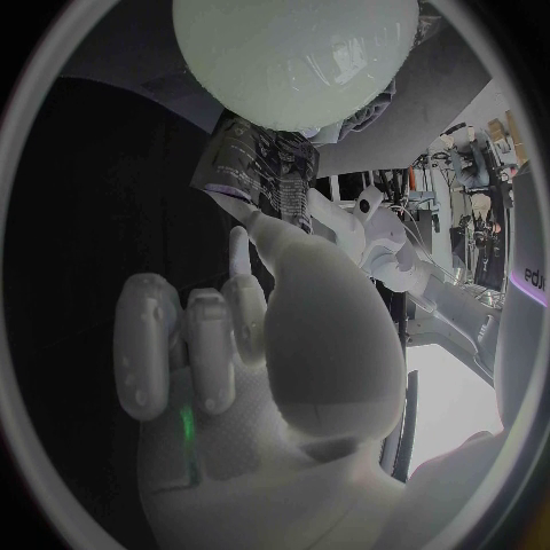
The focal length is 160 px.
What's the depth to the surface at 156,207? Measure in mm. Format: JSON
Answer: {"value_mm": 366}
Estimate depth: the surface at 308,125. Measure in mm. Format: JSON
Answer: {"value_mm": 85}
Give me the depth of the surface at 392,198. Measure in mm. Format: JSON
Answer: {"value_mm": 593}
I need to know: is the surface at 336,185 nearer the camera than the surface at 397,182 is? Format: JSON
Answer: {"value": false}
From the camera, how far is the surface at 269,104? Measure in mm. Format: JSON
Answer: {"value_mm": 70}
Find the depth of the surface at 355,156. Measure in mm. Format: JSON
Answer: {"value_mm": 411}
